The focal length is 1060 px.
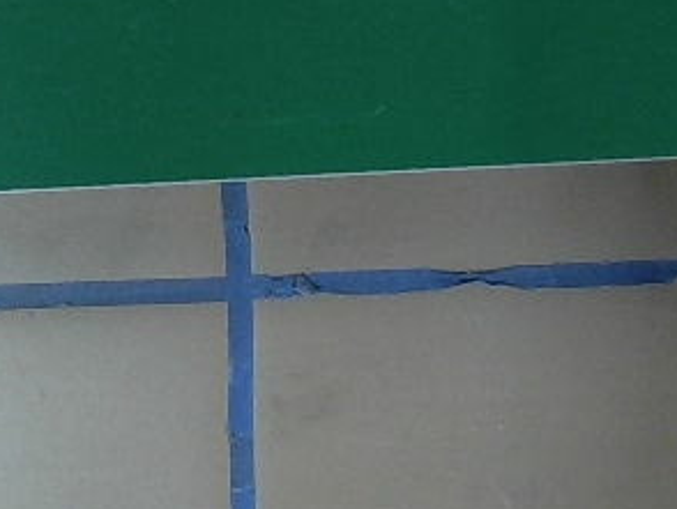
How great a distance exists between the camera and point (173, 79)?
0.334 m

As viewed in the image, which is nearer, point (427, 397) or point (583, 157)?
point (583, 157)

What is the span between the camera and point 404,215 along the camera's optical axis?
1.384 feet

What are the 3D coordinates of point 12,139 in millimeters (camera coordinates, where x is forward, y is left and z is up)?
(330, 102, 37)

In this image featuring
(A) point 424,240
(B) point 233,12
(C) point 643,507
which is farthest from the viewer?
(C) point 643,507

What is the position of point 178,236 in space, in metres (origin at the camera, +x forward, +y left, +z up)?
(0.413, 0.062, 0.007)

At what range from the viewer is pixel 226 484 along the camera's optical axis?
0.431 metres

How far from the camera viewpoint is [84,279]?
0.412 metres

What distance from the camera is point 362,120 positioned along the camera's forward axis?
13.46 inches

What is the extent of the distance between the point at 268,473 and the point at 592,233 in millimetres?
160

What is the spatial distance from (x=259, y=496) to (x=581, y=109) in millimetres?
200

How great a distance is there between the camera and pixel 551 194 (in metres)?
0.427

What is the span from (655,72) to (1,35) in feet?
0.672

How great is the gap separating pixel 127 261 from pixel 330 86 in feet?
0.397

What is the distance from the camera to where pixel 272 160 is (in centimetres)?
34.0

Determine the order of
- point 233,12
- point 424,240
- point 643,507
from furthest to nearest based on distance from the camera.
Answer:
point 643,507
point 424,240
point 233,12

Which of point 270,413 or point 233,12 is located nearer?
point 233,12

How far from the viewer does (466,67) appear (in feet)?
1.129

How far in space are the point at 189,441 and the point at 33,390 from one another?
0.067 m

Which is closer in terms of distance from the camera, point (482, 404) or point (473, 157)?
point (473, 157)

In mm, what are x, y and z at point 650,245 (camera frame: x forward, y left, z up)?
(435, -122, 3)

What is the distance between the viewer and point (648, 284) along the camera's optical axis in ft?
1.435

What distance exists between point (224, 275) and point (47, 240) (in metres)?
0.071
